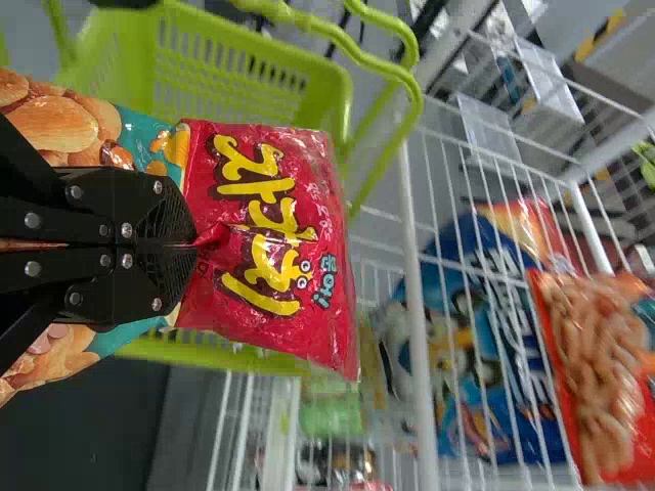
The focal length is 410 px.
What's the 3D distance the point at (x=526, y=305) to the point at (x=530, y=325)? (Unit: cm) It comes to 2.1 centimeters.
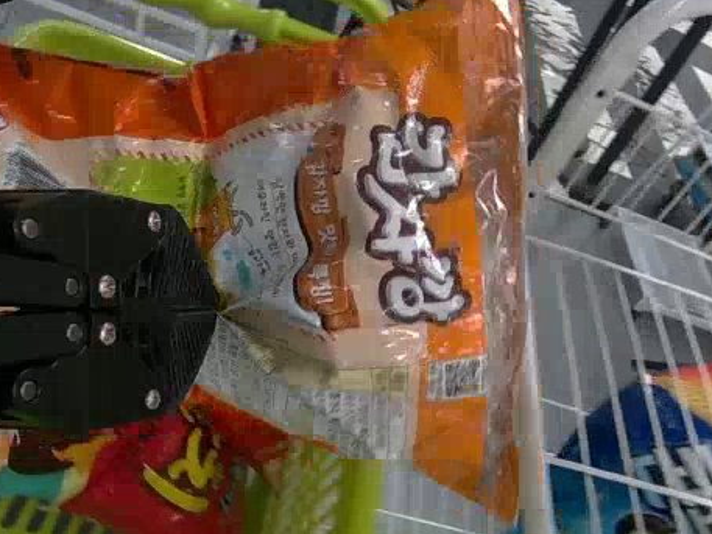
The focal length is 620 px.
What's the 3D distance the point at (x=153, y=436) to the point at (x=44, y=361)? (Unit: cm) It comes to 22.2 centimeters.
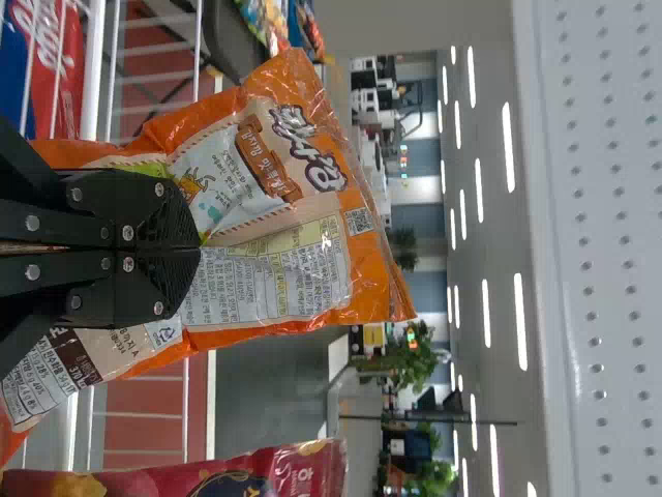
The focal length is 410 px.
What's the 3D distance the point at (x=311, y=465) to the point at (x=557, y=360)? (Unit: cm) It comes to 17.0 centimeters.
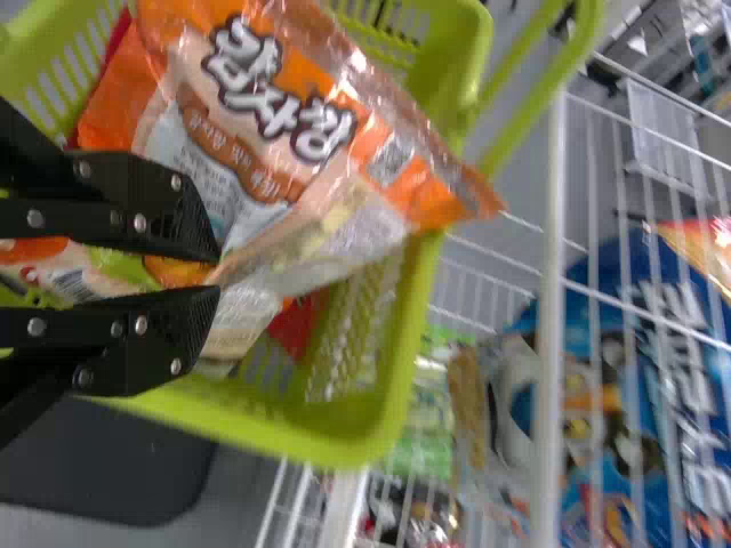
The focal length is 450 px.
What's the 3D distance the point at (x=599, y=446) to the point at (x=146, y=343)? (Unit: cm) It comes to 33.3 centimeters.
